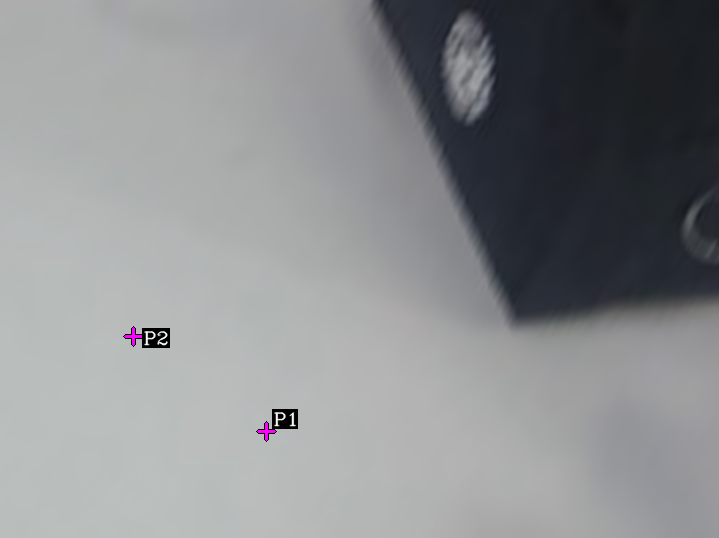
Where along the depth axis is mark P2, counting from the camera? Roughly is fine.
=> 410 millimeters
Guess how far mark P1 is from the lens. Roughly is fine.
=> 391 millimeters
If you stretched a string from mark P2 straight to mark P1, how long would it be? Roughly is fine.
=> 54 millimeters
